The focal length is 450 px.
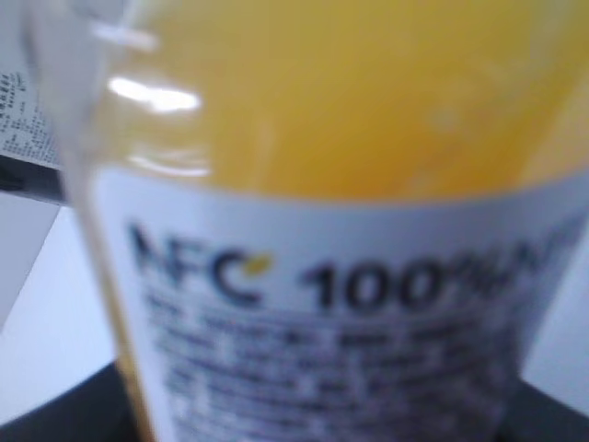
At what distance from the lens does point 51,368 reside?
15.21 inches

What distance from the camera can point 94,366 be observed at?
34.3cm

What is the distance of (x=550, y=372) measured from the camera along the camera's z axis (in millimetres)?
154

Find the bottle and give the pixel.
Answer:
(322, 231)

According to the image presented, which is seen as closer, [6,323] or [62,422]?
[62,422]

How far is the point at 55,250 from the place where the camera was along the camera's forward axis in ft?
1.432

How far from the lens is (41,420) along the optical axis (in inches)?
2.59

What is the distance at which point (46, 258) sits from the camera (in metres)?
0.447

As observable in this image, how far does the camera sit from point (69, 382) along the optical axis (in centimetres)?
36.1

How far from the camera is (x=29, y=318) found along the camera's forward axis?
1.438 ft

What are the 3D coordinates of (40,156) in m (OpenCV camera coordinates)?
(-0.119, -0.023, 0.214)

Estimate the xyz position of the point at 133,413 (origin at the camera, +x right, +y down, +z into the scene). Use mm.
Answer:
(-25, 32, 70)

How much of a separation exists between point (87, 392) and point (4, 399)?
1.516 feet

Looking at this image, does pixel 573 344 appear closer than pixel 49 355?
Yes

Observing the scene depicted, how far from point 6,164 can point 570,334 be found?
239 millimetres

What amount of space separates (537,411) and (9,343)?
0.515 metres

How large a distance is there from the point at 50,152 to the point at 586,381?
23.6cm
